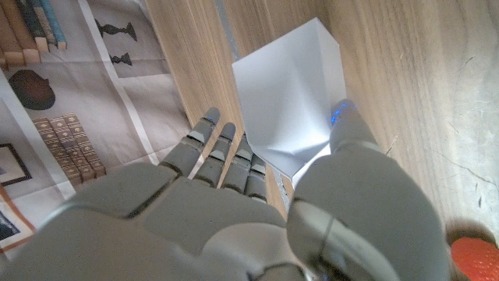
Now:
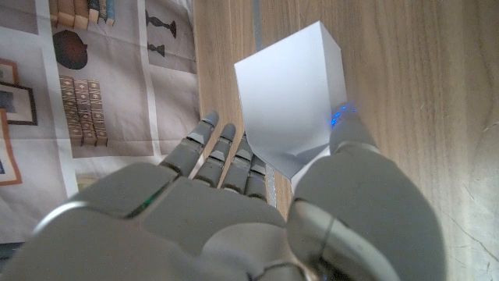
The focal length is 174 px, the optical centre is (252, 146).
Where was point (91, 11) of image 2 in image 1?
[38, 40]
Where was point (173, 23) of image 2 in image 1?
[129, 24]
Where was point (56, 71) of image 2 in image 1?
[27, 117]
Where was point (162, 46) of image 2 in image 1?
[126, 54]
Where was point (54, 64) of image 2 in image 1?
[23, 111]
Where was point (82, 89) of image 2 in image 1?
[61, 127]
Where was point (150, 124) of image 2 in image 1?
[141, 139]
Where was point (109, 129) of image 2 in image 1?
[103, 157]
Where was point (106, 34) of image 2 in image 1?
[63, 61]
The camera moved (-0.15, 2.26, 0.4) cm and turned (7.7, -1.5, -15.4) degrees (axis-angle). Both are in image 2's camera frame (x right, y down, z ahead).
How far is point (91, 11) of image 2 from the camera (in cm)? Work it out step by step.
Match in image 1: (38, 40)
Lens distortion: small, but non-square pixels can throw off triangulation
Depth by eye: about 37.3 cm
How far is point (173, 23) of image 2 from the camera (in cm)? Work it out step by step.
Match in image 1: (129, 24)
Lens distortion: small, but non-square pixels can throw off triangulation
Depth by eye: about 49.0 cm
